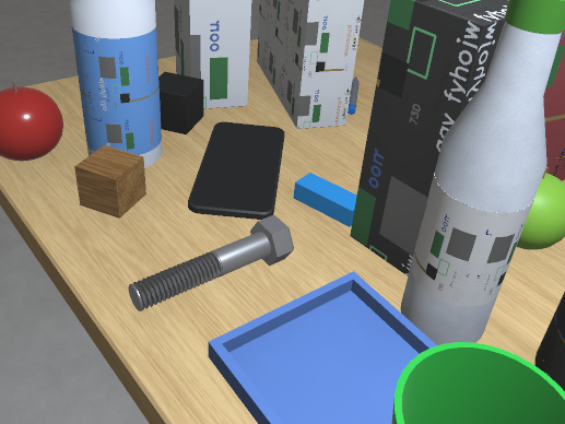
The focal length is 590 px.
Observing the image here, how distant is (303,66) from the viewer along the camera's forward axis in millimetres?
582

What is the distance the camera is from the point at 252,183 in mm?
525

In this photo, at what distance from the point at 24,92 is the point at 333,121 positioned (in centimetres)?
30.1

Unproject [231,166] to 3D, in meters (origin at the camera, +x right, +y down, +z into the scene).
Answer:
(-0.047, -0.042, 0.543)

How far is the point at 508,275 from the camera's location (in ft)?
1.514

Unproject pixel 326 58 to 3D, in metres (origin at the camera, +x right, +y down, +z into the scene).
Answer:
(0.044, -0.154, 0.584)

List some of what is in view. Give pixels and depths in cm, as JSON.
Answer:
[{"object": "box", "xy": [421, 104], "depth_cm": 38.2}, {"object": "phone", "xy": [238, 172], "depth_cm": 53.7}, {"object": "bottle", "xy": [487, 175], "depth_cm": 31.8}]

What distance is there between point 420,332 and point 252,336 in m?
0.109

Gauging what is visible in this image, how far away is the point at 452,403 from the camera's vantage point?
0.925 ft

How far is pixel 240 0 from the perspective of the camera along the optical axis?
1.918 feet

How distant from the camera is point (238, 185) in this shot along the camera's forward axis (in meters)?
0.521

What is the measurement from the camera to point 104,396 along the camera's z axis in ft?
4.322

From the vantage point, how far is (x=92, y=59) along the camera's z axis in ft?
1.565
